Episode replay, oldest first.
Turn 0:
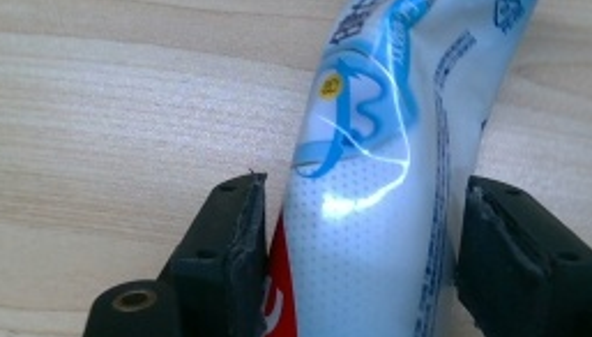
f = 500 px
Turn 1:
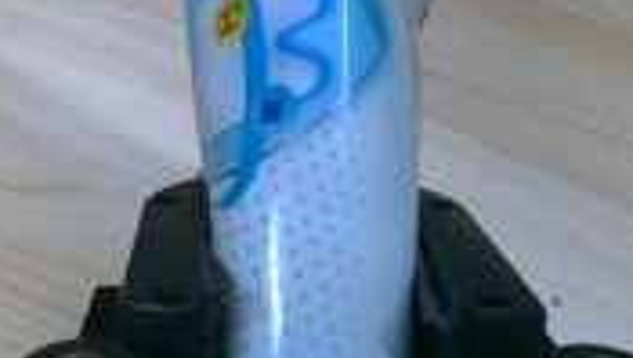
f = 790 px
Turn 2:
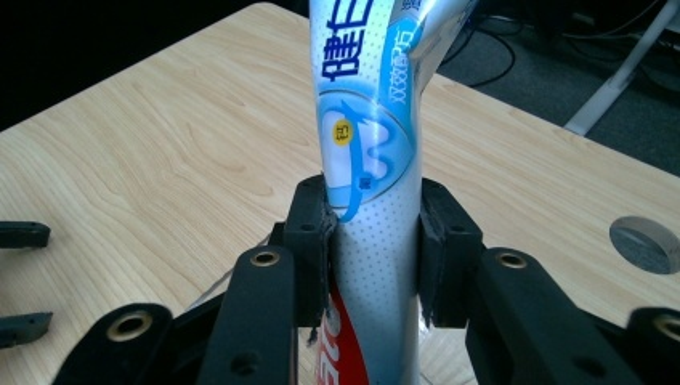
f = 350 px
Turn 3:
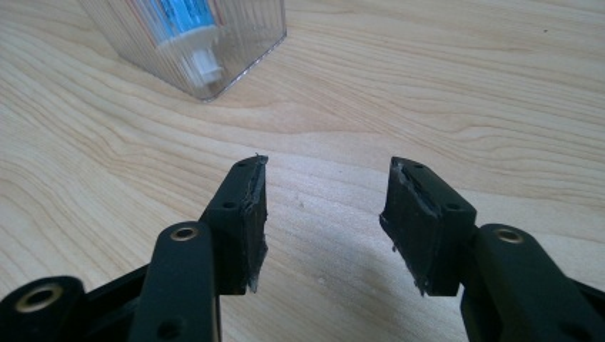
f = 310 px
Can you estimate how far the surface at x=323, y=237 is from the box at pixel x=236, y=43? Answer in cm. 11.9cm
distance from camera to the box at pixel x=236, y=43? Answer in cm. 17.5cm
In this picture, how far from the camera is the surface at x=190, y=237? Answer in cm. 6.9cm
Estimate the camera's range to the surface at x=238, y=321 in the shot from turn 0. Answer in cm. 7.5cm
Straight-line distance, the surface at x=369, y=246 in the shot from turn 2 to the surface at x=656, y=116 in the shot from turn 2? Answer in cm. 169.0cm
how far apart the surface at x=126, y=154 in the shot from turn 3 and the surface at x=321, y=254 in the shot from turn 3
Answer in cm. 12.0cm
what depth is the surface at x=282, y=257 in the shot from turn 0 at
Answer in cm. 8.3cm
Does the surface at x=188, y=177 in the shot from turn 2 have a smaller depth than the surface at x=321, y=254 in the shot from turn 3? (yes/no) No
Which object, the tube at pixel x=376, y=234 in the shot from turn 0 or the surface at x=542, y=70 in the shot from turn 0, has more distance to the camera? The surface at x=542, y=70 in the shot from turn 0
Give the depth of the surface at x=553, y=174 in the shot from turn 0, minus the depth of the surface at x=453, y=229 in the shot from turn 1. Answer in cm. 3.0cm
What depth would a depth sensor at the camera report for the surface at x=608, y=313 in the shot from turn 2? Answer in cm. 23.4cm
